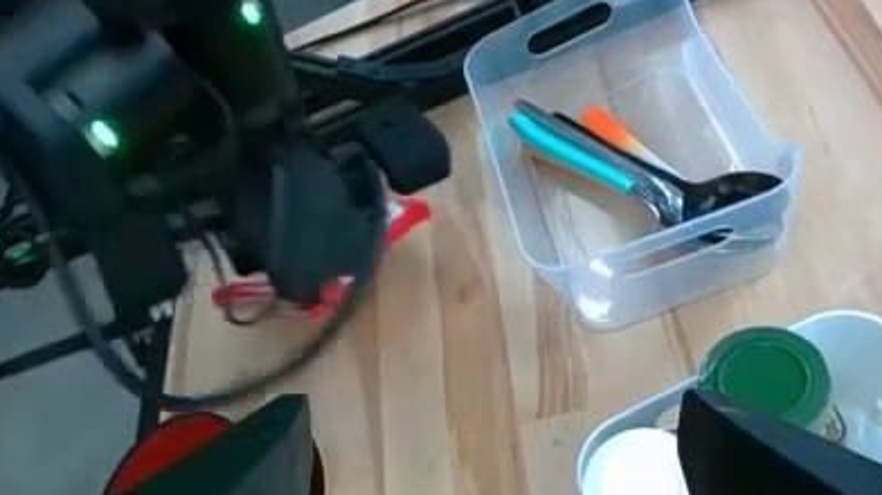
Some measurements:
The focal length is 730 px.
### With sorted(objs, key=lambda o: o.x), would the white-lidded jar @ [633, 484] appear after or before a detection at the image's centre column?
after

### With x growing to the right, is centre_x minus the green-lidded jar @ [763, 370]'s x less than zero?
yes

